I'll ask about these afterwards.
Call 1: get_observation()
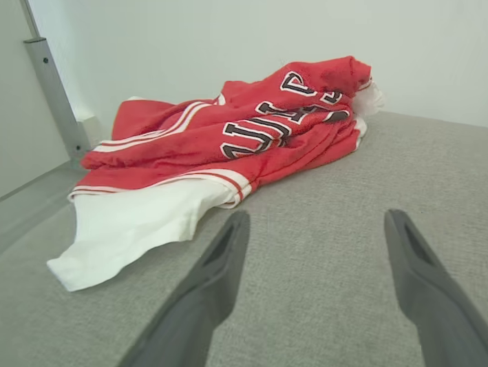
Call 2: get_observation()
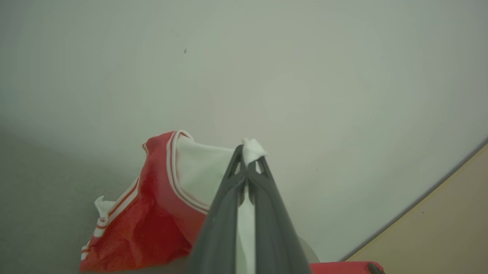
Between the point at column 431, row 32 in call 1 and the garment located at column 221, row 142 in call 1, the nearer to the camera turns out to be the garment located at column 221, row 142 in call 1.
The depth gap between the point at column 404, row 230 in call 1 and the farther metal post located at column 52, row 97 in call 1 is 32.8 inches.
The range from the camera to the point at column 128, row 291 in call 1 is 9.5 inches.
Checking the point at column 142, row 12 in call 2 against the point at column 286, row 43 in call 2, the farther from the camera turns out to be the point at column 286, row 43 in call 2.
